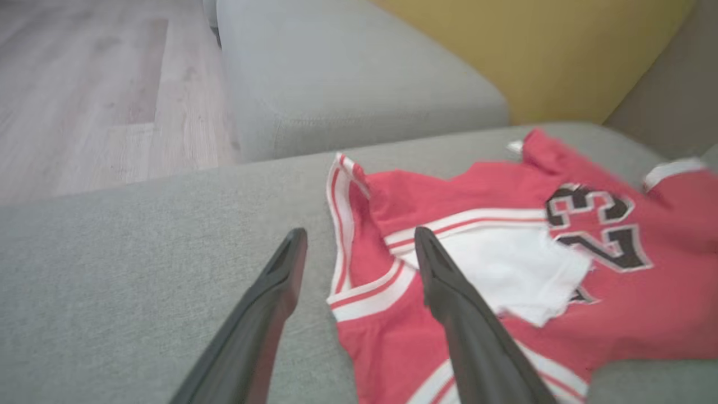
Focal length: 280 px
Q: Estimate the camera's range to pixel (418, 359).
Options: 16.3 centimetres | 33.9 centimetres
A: 16.3 centimetres
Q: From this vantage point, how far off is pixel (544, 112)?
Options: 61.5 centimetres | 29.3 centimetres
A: 61.5 centimetres
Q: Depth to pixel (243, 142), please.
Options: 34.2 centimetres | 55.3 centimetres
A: 55.3 centimetres
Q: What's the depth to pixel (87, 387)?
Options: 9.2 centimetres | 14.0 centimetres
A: 14.0 centimetres
